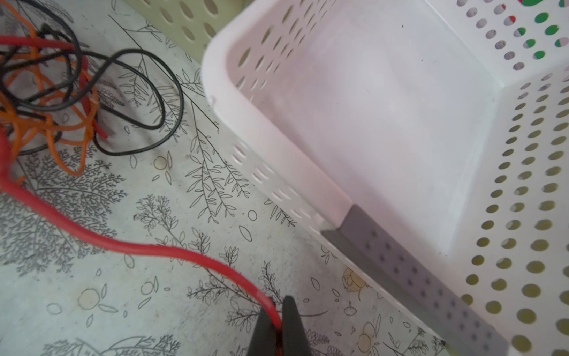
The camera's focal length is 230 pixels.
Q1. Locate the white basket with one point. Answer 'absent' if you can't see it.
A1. column 383, row 119

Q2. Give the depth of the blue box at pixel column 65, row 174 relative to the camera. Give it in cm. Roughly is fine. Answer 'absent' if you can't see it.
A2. absent

